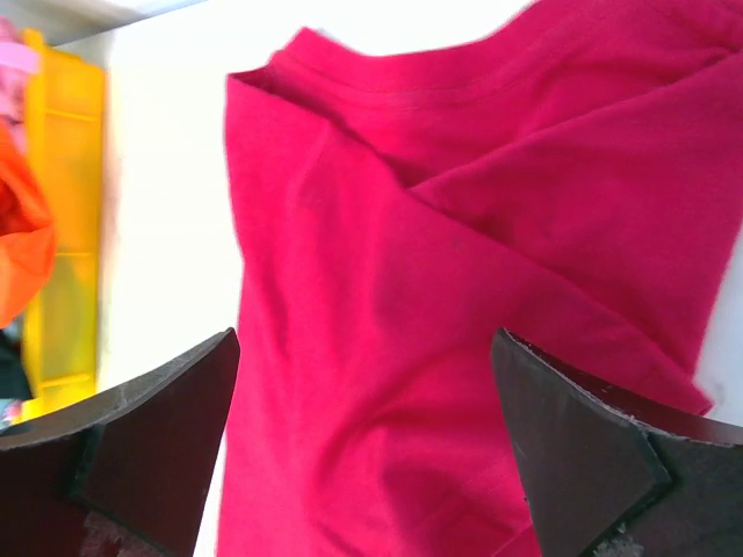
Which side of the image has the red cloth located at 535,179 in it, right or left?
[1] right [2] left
1
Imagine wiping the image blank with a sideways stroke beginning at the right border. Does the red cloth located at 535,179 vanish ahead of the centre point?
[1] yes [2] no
1
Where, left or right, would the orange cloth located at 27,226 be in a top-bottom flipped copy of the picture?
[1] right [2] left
2
